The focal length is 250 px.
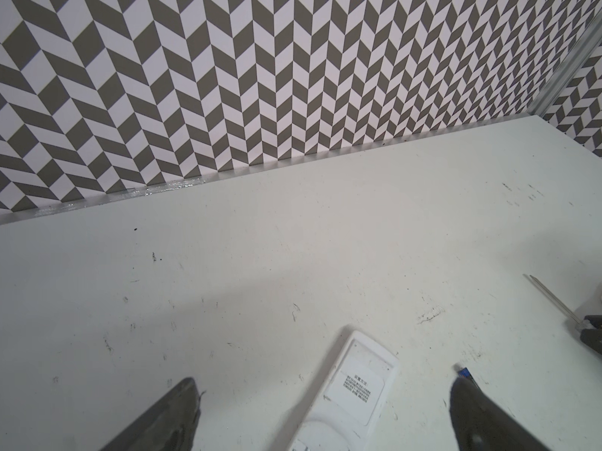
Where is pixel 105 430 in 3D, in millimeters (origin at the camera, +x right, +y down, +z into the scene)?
(-156, 154, 202)

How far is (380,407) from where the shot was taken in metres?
0.21

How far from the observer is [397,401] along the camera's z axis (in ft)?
0.73

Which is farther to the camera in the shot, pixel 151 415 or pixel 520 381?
pixel 520 381

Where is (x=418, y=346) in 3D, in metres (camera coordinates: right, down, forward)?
(0.126, 0.122, 0.254)

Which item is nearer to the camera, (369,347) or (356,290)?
(369,347)

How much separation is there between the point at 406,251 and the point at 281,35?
0.30m

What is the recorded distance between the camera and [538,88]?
579mm

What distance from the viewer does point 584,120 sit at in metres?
0.58

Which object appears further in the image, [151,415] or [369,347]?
[369,347]

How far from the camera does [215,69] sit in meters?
0.32

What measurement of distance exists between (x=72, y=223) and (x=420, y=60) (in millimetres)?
537

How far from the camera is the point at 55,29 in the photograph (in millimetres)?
260

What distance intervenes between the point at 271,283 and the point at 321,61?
0.947ft

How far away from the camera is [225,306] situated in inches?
10.66

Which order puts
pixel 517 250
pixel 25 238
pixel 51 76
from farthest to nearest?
pixel 517 250 > pixel 25 238 > pixel 51 76

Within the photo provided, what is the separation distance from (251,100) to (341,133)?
0.17 metres

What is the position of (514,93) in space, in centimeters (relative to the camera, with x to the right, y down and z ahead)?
(47.6, -27.8, 55.8)

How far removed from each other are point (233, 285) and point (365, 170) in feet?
0.90

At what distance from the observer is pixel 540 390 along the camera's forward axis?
9.15 inches

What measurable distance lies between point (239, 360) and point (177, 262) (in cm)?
13.0

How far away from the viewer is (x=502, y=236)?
0.36 m

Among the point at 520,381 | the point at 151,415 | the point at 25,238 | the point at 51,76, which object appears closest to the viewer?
the point at 151,415
